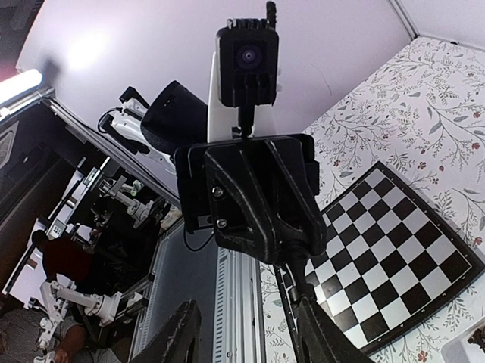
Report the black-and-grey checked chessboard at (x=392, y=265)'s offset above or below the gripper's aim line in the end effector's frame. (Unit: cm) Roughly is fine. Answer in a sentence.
It's 15 centimeters down in the gripper's frame.
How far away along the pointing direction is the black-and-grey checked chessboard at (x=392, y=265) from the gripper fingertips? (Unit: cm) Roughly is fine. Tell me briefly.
16 centimeters along the approach axis.
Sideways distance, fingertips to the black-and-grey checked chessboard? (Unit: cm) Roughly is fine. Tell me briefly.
Close to 20 centimeters to the right.
